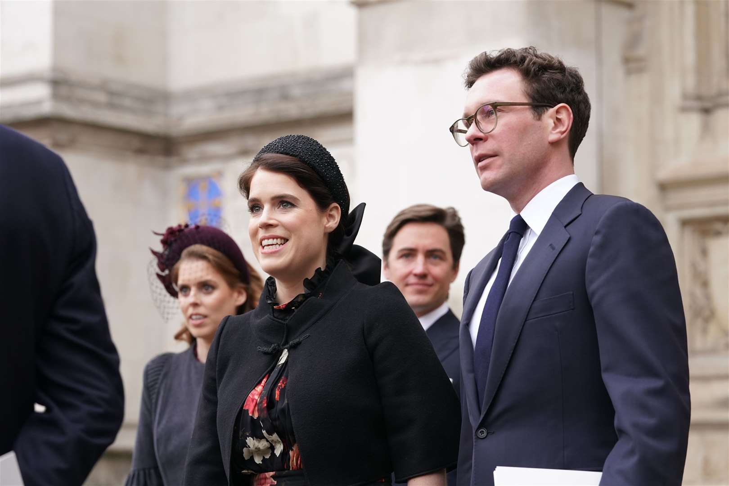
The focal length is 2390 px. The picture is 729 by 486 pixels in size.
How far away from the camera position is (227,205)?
16.0 m

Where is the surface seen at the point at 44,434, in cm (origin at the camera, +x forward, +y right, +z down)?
(466, -62, 37)

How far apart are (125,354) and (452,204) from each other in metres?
4.62

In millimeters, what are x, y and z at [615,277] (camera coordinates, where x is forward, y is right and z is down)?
(5031, 529, 73)

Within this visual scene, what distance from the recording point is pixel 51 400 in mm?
4754

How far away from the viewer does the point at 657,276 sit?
16.6 feet

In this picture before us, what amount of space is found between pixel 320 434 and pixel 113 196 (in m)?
10.4

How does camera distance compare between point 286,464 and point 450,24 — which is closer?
point 286,464

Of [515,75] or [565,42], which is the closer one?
[515,75]

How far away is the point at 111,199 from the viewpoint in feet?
52.1

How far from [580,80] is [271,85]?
9501mm

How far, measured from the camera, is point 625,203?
205 inches

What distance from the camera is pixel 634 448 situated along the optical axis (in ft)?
15.6

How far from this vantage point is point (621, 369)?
16.2 feet

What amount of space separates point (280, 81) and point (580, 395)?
33.5ft

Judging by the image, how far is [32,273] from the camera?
4.70 meters

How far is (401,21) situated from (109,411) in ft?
25.0

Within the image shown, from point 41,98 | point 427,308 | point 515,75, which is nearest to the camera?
point 515,75

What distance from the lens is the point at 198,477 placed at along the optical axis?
20.5 ft

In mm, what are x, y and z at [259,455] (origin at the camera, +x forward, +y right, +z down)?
(5875, -257, 523)

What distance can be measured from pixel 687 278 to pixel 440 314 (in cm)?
333

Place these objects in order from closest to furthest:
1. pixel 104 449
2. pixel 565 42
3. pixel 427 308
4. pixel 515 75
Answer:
pixel 104 449 → pixel 515 75 → pixel 427 308 → pixel 565 42

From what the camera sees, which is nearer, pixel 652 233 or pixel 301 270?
pixel 652 233
